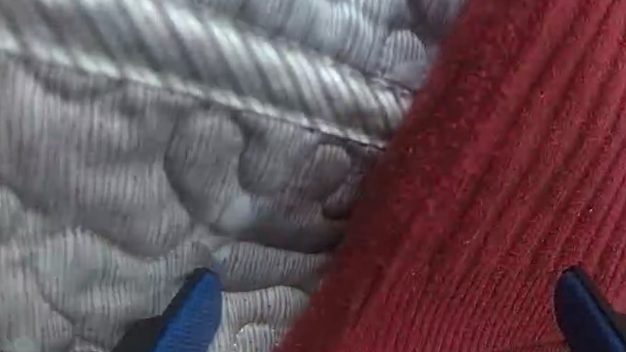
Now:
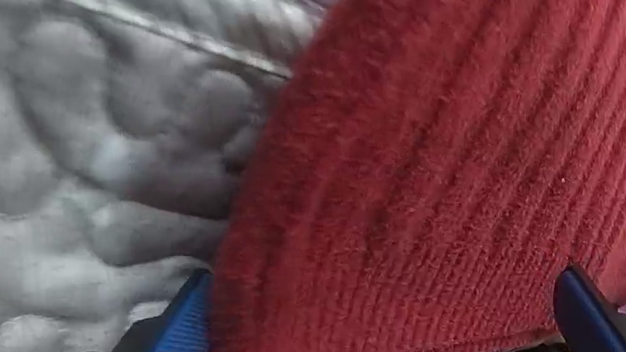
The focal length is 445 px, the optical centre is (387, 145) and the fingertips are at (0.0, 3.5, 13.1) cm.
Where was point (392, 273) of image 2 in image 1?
[447, 293]
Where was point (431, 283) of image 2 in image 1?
[478, 300]
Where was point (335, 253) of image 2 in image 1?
[405, 278]
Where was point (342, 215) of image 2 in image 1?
[416, 250]
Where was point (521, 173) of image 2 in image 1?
[556, 207]
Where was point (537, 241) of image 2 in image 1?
[567, 262]
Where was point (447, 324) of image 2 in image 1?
[488, 335]
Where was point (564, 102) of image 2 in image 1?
[594, 147]
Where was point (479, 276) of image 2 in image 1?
[516, 294]
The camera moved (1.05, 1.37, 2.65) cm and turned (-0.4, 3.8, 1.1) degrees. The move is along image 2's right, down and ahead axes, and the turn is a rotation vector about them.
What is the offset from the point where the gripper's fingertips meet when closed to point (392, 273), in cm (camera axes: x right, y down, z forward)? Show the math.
Same point in image 1: (447, 293)
Lens distortion: too large to triangulate
Depth ~ 13.5 cm
Right of the camera = (x - centre x) * depth / focal length = (392 - 387) * 13.5 / 445 = 0.2 cm
Down from the camera = (y - centre y) * depth / focal length = (273 - 145) * 13.5 / 445 = 3.9 cm
From the fingertips = (right, down, depth) - fingertips = (0.2, 3.9, 13.5) - (0.0, 3.5, 13.1) = (0.2, 0.4, 0.4) cm
Would the fingertips close on that exact spot? yes
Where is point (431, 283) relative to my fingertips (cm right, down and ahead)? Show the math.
Same point in image 1: (478, 300)
Lens distortion: too large to triangulate
Depth ~ 15.1 cm
Right of the camera ~ 1.6 cm
Down from the camera ~ 4.9 cm
From the fingertips = (right, down, depth) - fingertips = (1.6, 4.9, 15.1) - (0.0, 3.5, 13.1) = (1.6, 1.4, 2.0) cm
Would the fingertips close on that exact spot? no
